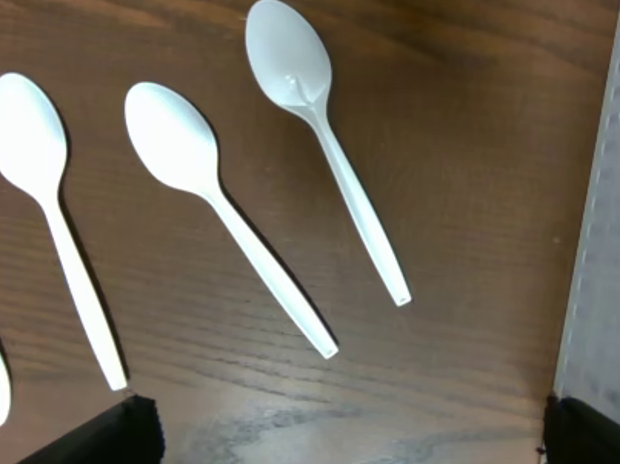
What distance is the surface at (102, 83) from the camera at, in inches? About 10.3 inches from the camera.
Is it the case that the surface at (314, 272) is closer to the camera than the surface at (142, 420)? No.
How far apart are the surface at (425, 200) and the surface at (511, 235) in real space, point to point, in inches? I'd say 1.9 inches.
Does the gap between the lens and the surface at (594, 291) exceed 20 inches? No.
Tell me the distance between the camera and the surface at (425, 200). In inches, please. The surface at (425, 200) sits about 9.9 inches away.
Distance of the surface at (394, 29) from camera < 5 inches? No.
